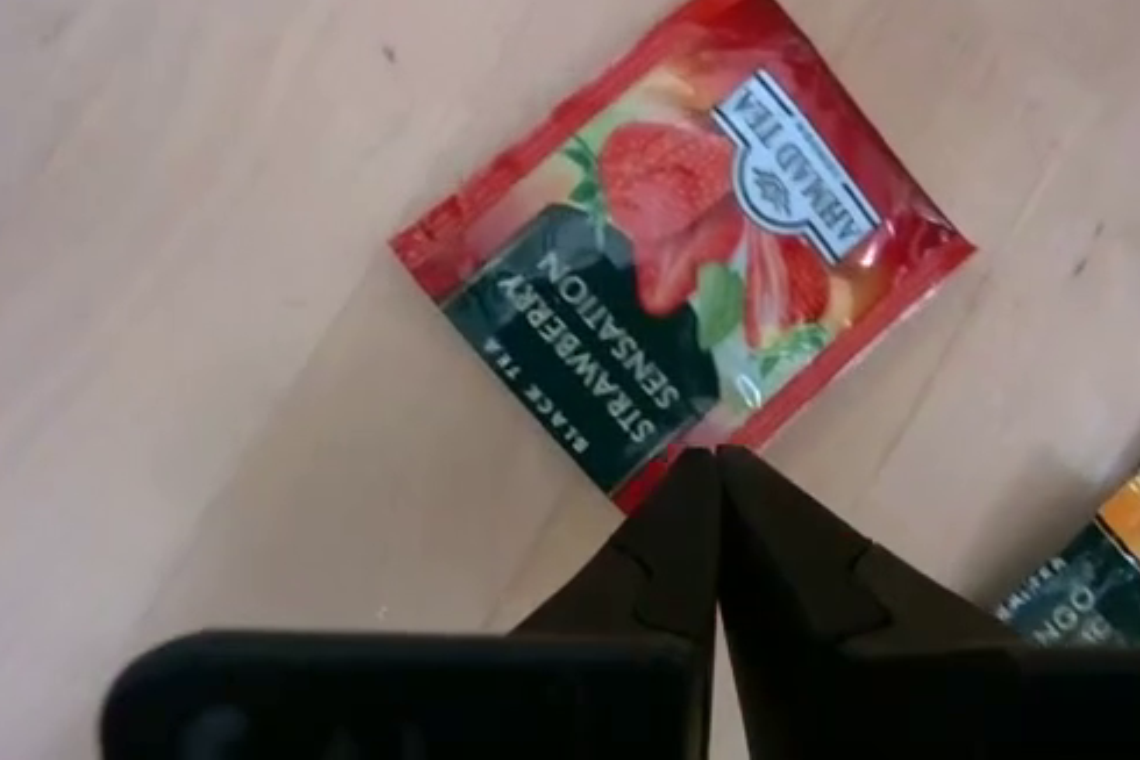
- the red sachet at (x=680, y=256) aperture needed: 7.2 cm
